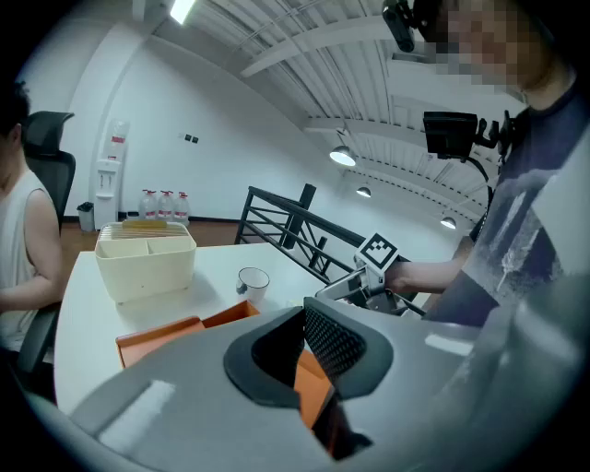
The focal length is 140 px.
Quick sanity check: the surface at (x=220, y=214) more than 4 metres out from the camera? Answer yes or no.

No

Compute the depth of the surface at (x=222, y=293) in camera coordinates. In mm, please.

343 millimetres

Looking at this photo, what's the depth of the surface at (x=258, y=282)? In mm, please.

355 millimetres

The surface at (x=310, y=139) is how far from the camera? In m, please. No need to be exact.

3.29 metres

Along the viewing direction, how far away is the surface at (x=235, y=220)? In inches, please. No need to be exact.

113 inches

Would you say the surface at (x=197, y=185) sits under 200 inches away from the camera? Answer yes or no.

Yes

